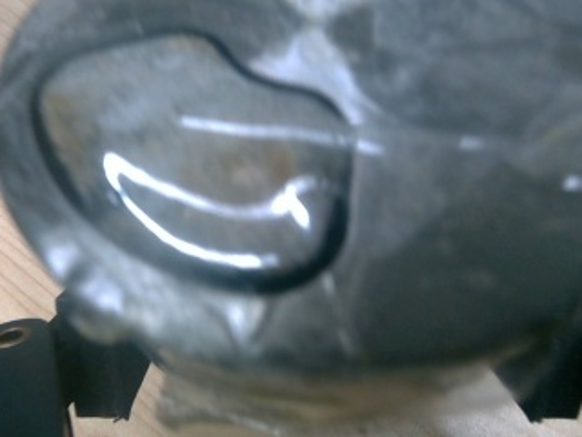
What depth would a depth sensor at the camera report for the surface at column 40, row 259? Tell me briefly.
0.130 meters or so.
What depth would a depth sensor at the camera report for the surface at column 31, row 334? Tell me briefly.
0.063 meters or so.
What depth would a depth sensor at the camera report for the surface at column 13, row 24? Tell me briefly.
0.199 meters or so.
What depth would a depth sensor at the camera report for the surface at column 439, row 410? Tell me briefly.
0.086 meters or so.
